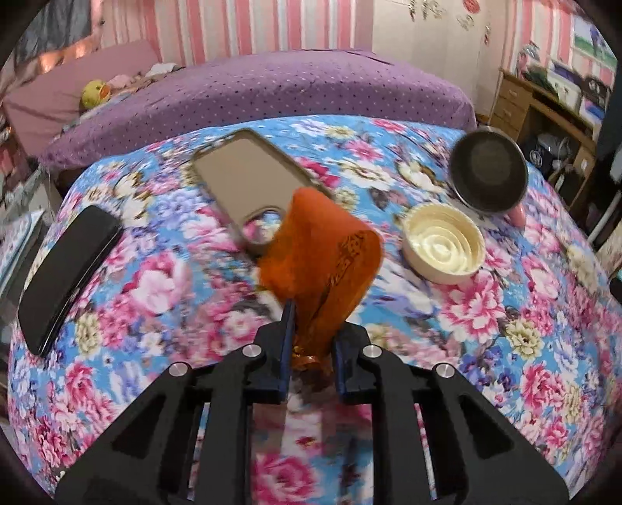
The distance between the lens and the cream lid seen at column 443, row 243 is 154 millimetres.
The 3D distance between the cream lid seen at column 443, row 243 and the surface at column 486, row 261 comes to 40 millimetres.
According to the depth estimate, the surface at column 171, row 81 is 936 millimetres from the camera.
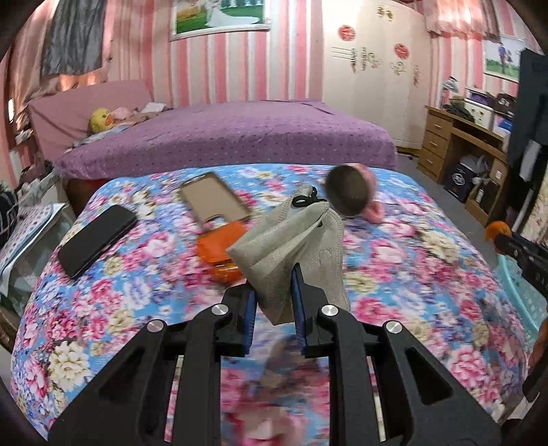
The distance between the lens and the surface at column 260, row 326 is 172 millimetres.
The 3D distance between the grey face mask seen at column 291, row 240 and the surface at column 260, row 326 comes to 100 millimetres.
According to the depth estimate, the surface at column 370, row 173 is 283 millimetres from the camera.
